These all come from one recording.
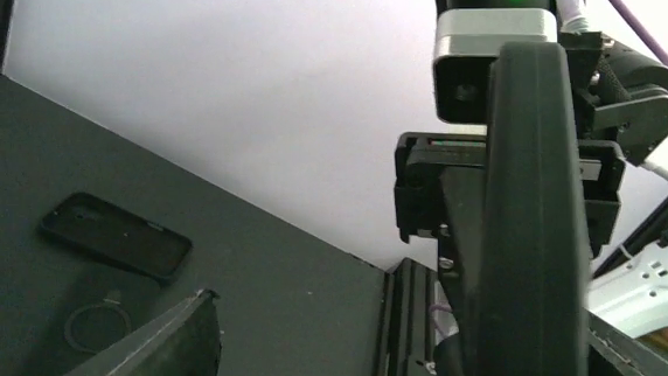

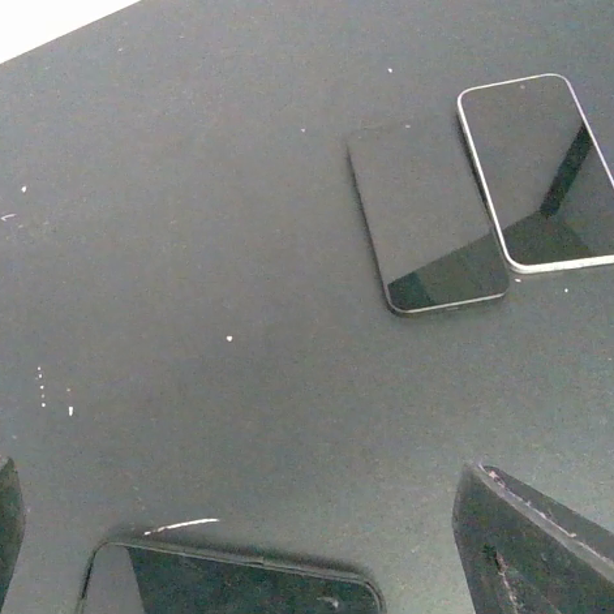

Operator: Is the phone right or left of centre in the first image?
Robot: Left.
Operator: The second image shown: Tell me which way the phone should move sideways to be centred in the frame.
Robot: Left.
